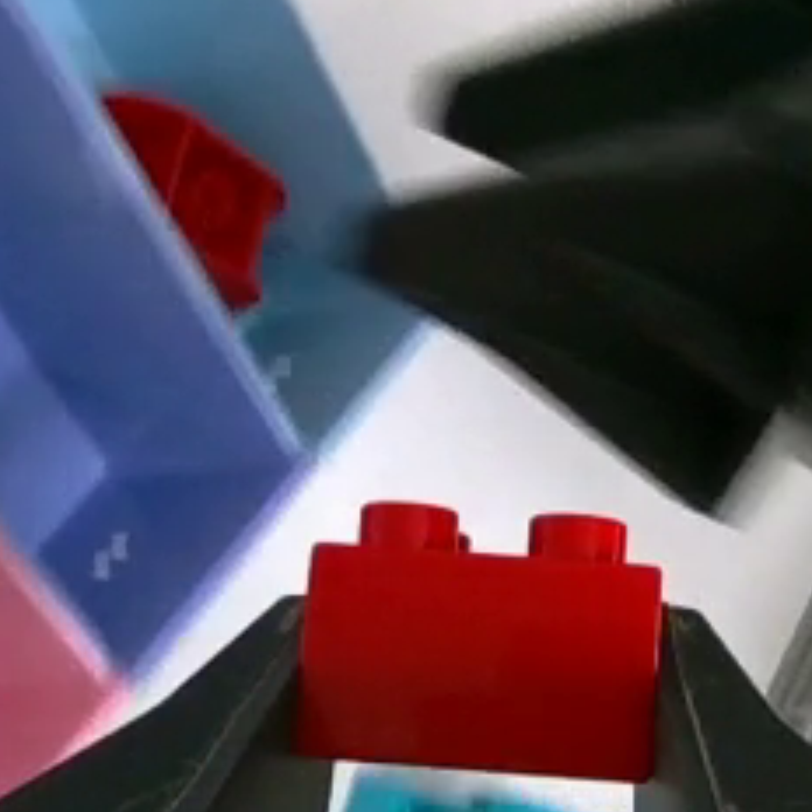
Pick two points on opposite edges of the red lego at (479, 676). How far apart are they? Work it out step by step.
Actual span ≈ 1.9 cm
Opposite edges: (473, 768), (487, 555)
Apparent span = √((487 − 473)² + (768 − 555)²) = 213 px
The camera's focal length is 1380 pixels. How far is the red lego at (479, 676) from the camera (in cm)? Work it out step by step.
Distance from the camera = focal length × actual span ÷ apparent span = 1380 × 1.9 ÷ 213 = 12.3 cm
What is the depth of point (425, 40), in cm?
49.6
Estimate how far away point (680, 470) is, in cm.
23.6
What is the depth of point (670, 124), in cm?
26.8
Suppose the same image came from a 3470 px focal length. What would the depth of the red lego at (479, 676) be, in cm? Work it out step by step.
Distance from the camera = focal length × actual span ÷ apparent span = 3470 × 1.9 ÷ 213 = 31.0 cm
